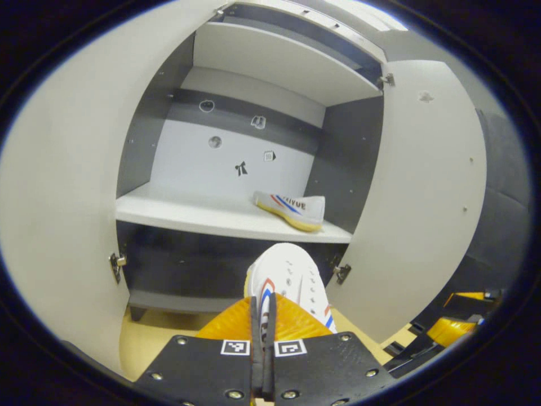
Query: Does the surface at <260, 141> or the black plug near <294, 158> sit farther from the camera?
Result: Not in the image
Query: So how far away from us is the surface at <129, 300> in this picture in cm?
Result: 23.8
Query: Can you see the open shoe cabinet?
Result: Yes
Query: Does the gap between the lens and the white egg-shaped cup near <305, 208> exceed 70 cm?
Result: No white egg-shaped cup in this image
